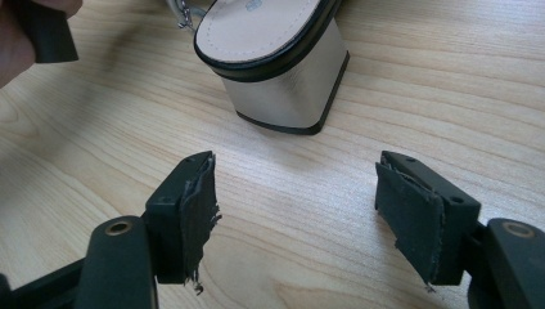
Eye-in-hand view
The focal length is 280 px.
Looking at pixel 323,213 and pixel 450,193, what sits nearer the lens is pixel 450,193.
In camera coordinates, pixel 14,14 has a depth of 15.7 centimeters.
Looking through the camera, pixel 190,229 is about 7.3 centimeters away.
The distance between the lens and pixel 324,258 is 11.1 centimeters.
